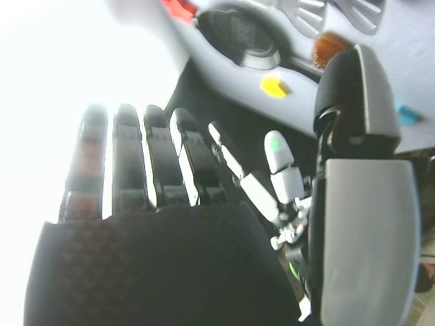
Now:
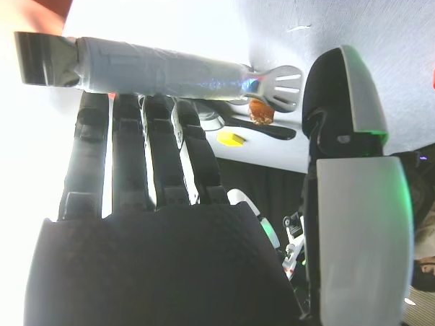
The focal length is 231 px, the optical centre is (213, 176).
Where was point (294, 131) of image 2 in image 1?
hidden
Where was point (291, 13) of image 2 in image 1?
out of view
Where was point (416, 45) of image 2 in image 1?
out of view
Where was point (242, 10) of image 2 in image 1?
out of view
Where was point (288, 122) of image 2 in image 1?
hidden
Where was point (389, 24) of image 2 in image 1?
out of view
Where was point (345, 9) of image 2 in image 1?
out of view
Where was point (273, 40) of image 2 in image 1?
out of view
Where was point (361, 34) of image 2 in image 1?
out of view
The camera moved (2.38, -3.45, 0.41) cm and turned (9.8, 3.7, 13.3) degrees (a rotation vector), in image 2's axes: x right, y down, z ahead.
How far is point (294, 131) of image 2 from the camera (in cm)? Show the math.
Same point in image 1: hidden, so can't triangulate
Estimated depth ≈ 43.0 cm
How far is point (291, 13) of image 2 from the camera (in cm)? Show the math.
Same point in image 1: out of view, so can't triangulate
Estimated depth ≈ 18.6 cm
